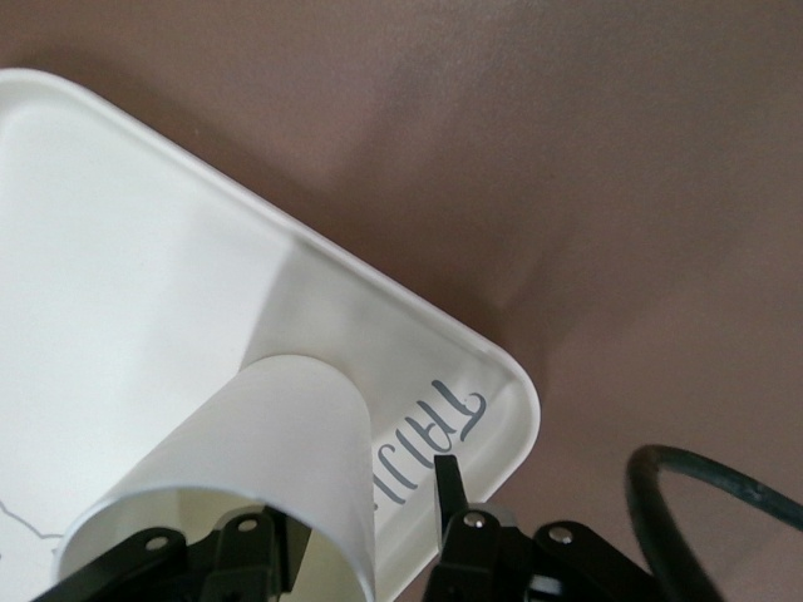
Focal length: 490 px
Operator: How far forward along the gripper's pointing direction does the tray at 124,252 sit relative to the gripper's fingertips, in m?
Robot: The tray at 124,252 is 0.02 m ahead.
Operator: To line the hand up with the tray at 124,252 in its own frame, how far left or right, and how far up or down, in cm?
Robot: The gripper should go 9 cm left and 8 cm up.
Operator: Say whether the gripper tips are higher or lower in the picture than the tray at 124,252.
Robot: The gripper tips are lower in the picture.
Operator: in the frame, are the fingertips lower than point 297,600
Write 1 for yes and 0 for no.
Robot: 0.
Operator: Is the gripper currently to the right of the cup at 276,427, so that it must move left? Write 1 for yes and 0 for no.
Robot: 1
